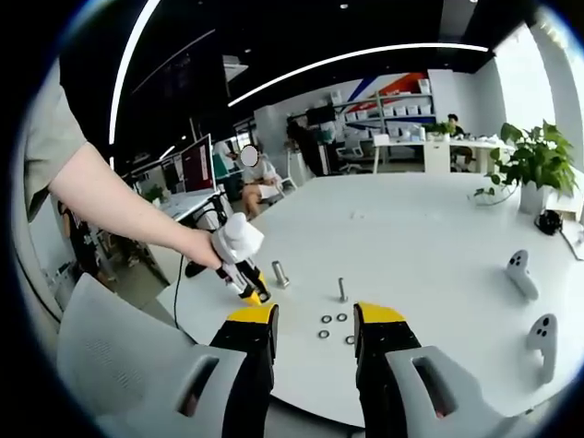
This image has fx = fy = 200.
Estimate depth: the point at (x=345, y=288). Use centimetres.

36.2 centimetres

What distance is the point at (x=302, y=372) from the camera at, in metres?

0.222 metres

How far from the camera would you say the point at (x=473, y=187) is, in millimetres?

581 millimetres

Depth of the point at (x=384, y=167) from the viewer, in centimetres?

382.5 centimetres

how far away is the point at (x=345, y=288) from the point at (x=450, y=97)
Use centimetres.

554.0 centimetres

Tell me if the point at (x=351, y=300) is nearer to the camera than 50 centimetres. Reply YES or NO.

YES

